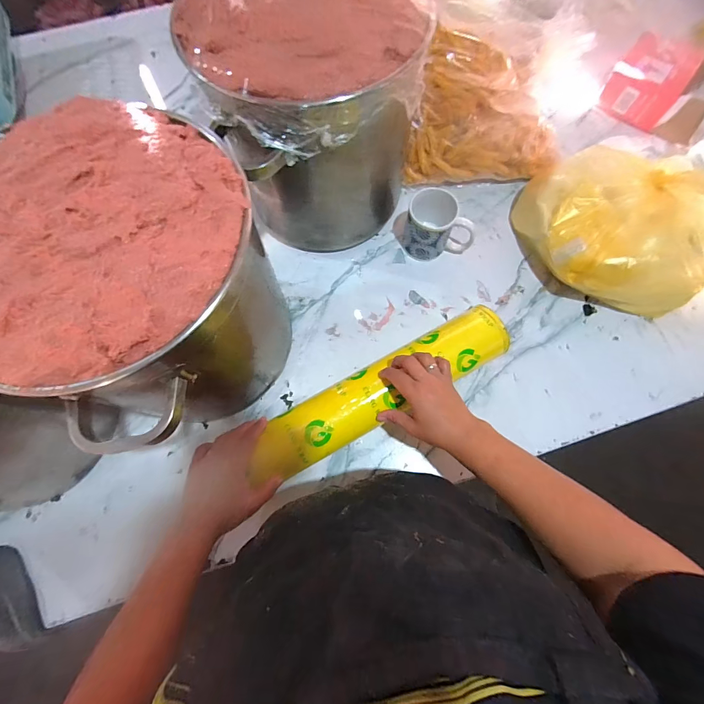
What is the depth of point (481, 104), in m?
0.589
